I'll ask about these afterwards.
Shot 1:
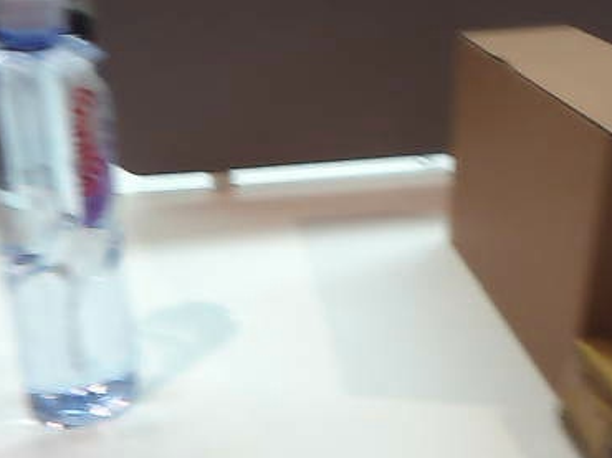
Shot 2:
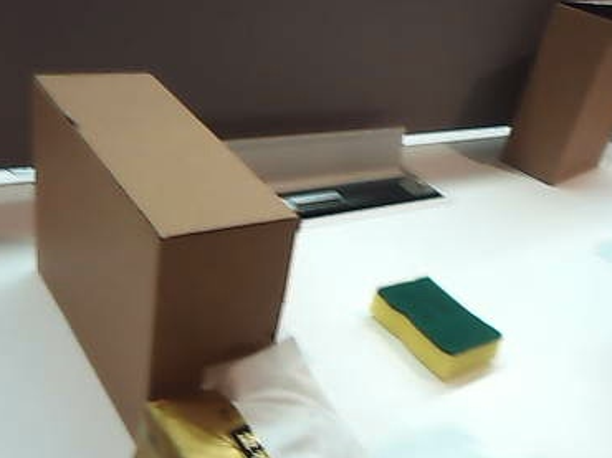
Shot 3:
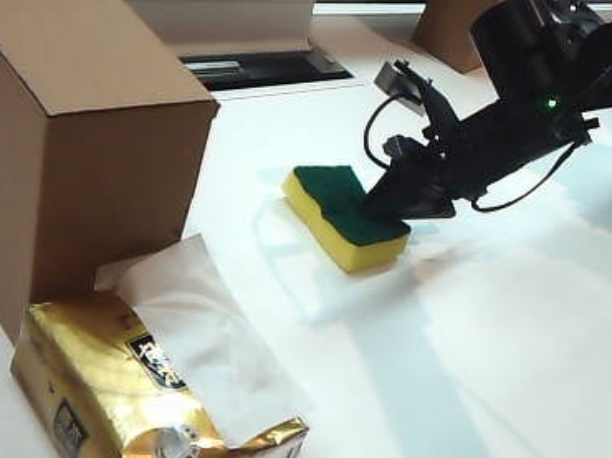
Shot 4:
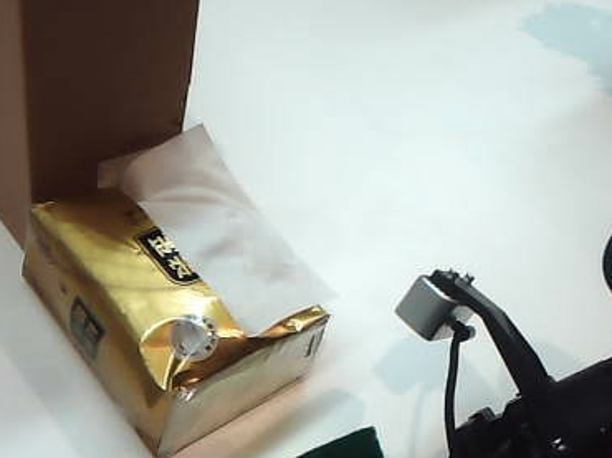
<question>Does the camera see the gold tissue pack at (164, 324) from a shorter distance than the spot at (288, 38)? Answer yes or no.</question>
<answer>Yes</answer>
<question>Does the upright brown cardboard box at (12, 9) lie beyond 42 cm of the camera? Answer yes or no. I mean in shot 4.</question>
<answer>No</answer>
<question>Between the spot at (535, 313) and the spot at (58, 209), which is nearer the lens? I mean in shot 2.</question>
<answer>spot at (58, 209)</answer>
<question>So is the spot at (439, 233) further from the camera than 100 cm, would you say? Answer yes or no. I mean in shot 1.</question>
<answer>No</answer>
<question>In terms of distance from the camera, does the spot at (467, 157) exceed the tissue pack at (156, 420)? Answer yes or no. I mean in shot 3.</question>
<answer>Yes</answer>
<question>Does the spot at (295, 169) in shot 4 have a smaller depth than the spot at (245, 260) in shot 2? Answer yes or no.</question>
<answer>No</answer>
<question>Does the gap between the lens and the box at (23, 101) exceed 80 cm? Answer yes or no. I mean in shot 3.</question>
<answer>No</answer>
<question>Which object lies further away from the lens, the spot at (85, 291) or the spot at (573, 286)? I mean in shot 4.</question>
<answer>spot at (573, 286)</answer>
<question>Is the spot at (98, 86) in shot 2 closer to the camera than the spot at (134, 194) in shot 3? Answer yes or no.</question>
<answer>No</answer>
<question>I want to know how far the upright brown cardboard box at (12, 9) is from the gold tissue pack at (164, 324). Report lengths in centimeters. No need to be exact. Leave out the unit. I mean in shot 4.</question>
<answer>15</answer>
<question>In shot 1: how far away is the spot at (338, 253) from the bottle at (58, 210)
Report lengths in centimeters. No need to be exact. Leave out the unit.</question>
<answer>28</answer>
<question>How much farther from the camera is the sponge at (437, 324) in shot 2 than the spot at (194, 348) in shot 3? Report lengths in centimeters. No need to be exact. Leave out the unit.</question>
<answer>24</answer>
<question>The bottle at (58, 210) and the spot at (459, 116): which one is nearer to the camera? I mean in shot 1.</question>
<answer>bottle at (58, 210)</answer>
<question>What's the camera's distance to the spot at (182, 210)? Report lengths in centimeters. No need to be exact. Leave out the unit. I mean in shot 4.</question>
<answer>41</answer>
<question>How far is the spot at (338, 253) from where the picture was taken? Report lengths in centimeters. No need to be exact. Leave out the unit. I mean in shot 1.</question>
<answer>62</answer>
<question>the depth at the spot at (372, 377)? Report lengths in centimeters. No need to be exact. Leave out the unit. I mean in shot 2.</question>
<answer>62</answer>
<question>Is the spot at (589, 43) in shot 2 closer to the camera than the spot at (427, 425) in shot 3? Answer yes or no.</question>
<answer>No</answer>
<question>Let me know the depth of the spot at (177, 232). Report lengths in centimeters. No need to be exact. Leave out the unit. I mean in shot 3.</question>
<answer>45</answer>
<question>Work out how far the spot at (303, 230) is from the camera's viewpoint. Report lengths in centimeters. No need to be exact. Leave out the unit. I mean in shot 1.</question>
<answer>66</answer>
